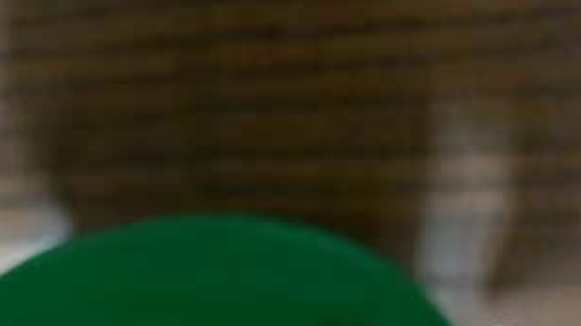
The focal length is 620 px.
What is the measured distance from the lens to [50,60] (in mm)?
92

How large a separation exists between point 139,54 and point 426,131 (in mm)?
45

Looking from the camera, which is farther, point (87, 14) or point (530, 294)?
point (530, 294)

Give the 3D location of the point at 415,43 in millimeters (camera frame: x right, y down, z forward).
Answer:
(17, -17, 92)

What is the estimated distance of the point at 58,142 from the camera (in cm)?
9.8

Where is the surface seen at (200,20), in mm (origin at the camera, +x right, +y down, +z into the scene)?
(-13, -21, 90)

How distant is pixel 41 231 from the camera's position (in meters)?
0.10

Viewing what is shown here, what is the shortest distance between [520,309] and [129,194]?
2.71 inches

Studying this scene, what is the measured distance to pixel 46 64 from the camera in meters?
0.09

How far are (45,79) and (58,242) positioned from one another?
0.03m

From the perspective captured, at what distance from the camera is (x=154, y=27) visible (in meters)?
0.09

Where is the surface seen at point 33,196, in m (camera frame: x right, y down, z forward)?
(-0.045, 0.006, 0.103)

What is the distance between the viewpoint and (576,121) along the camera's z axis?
9.8cm

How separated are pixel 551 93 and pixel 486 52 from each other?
0.01 m

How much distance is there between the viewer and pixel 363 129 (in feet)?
0.32

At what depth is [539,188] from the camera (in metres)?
0.10

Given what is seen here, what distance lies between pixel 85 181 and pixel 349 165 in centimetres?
4.4

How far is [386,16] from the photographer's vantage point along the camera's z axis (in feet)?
0.30

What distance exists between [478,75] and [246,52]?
0.03 metres
